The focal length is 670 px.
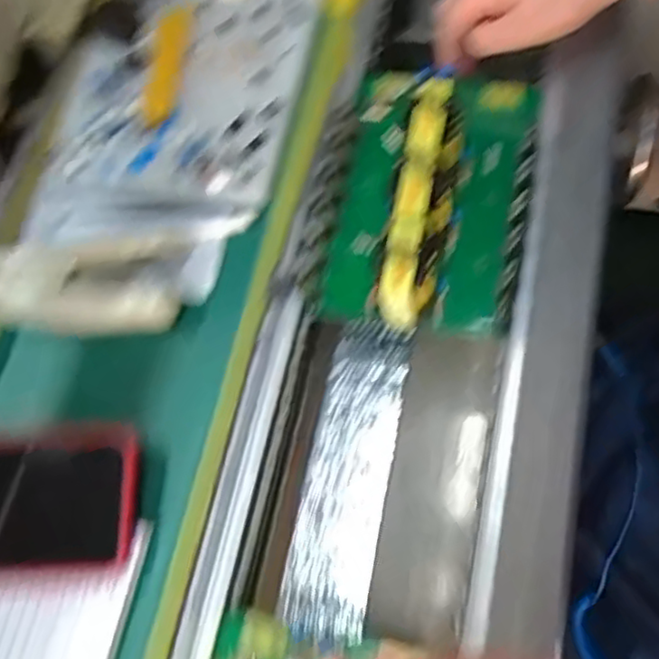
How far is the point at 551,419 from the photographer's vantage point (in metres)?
0.353

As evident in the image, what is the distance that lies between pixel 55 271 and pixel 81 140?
10.3cm

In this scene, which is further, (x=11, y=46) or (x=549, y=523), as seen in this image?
(x=11, y=46)

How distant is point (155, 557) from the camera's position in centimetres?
36.8

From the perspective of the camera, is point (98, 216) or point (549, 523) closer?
point (549, 523)

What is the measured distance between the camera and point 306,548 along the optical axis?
462 millimetres

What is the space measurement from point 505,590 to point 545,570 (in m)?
0.024

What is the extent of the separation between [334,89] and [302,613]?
34.9 cm

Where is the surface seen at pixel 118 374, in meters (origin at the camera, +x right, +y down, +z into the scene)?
(-0.122, 0.026, 0.402)

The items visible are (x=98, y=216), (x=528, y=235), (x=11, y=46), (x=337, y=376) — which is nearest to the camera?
(x=528, y=235)

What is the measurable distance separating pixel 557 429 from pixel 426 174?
6.22 inches

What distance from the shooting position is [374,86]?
0.460 meters

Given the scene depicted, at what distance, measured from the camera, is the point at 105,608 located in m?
0.354

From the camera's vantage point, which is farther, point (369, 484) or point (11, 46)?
point (11, 46)

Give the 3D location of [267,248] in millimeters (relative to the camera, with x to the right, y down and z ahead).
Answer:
(-38, -50, 418)

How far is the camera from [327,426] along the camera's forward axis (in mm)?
485

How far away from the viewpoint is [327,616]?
441 millimetres

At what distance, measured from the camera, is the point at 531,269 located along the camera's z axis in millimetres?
375

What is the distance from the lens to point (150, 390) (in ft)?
1.316

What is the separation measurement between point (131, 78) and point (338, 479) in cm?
31.4

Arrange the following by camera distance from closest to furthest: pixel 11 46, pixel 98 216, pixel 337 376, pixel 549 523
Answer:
1. pixel 549 523
2. pixel 98 216
3. pixel 337 376
4. pixel 11 46

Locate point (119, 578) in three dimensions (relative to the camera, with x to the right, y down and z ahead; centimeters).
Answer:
(-10.9, 13.0, 35.9)

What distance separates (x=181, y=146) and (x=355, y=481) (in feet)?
0.844
